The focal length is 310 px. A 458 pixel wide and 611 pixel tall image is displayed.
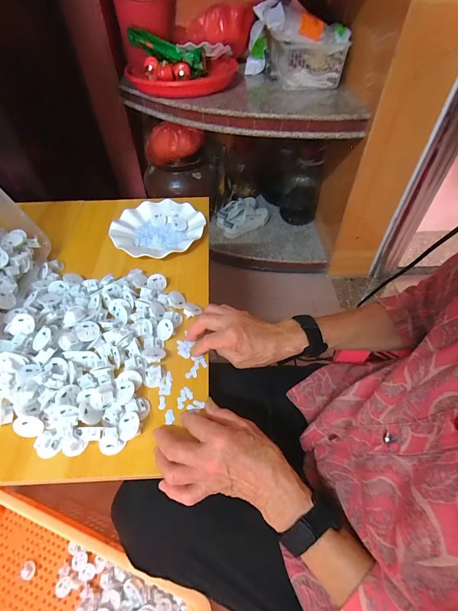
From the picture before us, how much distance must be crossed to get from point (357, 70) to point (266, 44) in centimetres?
31.1

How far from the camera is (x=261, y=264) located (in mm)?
1275

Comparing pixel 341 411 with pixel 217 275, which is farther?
pixel 217 275

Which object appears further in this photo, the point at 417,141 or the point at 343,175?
the point at 343,175

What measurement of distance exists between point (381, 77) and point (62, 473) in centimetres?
125.2

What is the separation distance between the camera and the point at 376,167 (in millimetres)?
925

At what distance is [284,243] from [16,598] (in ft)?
4.202

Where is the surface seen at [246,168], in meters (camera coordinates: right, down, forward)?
(0.081, -0.638, 1.444)

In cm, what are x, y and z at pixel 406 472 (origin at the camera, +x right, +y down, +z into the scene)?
(15.4, 14.5, 26.9)

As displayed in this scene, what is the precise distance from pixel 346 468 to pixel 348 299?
36.46 inches

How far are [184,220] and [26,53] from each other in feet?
2.057

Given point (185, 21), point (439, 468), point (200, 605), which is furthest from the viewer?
point (185, 21)

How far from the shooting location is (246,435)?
0.340m

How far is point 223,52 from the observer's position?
1.011m

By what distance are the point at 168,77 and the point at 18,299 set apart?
2.628ft

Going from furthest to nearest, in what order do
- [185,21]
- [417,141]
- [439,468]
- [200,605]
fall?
[185,21], [417,141], [200,605], [439,468]

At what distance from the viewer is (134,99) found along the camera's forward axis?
1038 millimetres

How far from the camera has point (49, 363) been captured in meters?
0.431

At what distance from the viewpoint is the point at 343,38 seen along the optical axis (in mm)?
881

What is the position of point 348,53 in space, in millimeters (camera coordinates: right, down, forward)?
(345, -728, 894)

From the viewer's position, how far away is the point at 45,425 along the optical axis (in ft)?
1.292

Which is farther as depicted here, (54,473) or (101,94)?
(101,94)

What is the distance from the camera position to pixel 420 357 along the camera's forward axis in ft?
1.008
